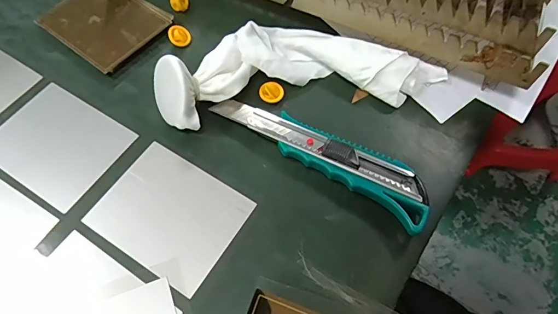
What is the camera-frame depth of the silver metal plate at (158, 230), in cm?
28.4
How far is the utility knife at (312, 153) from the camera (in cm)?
30.3
